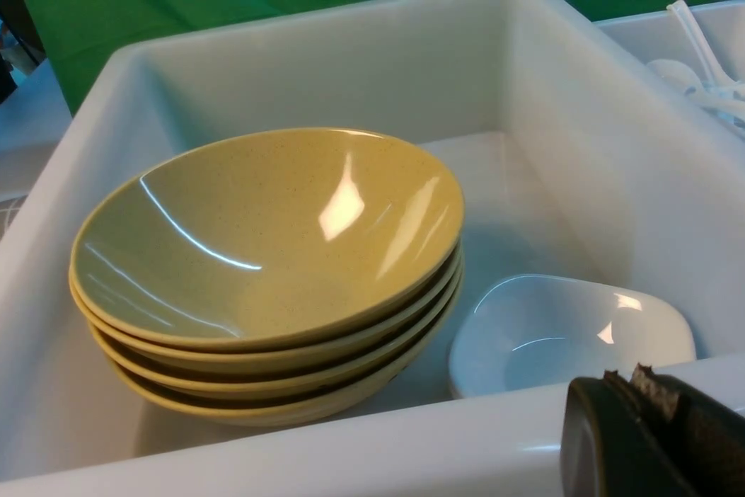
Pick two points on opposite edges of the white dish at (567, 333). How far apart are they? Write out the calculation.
Physical size ≈ 12.8 cm
Edges: (454, 341), (678, 312)
Size in pixels = √((678 - 454)² + (341 - 312)²) = 226 px
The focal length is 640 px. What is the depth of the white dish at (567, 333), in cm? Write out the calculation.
Depth = focal length × physical size / size in pixels = 640 × 12.8 / 226 = 36.2 cm
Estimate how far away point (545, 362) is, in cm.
39.2
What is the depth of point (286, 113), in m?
0.653
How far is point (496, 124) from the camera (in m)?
0.670
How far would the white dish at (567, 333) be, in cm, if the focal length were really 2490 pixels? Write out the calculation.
Depth = focal length × physical size / size in pixels = 2490 × 12.8 / 226 = 141.0 cm
